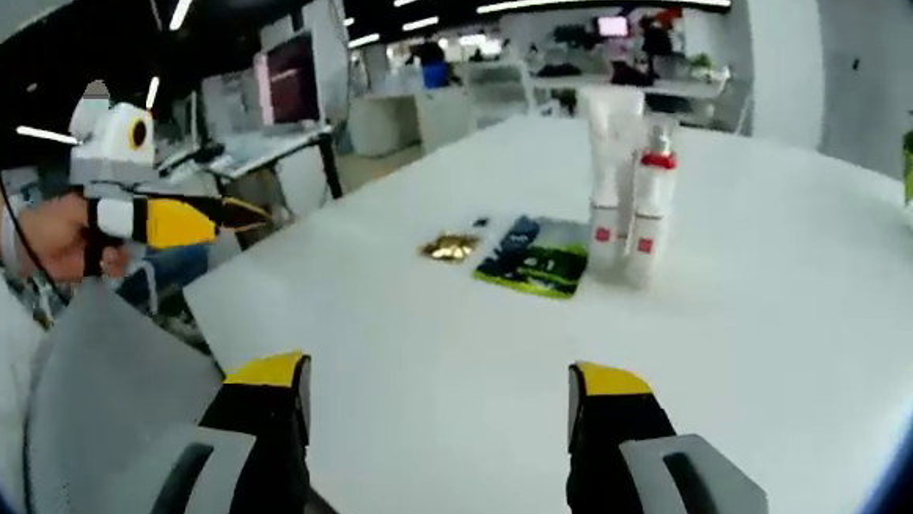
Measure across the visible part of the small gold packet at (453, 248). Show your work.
Physical size ≈ 6.7 cm
Endpoints: (421, 248), (473, 248)
Size in the image = 473 - 421 = 52 px
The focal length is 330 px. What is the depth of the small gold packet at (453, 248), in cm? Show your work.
Distance from the camera = focal length · physical size / size in the image = 330 · 6.7 / 52 = 42.5 cm
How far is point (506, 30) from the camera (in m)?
4.537
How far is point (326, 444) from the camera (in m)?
0.191
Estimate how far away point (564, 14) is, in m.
4.083
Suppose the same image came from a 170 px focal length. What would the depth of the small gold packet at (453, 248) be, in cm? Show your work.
Distance from the camera = focal length · physical size / size in the image = 170 · 6.7 / 52 = 21.9 cm
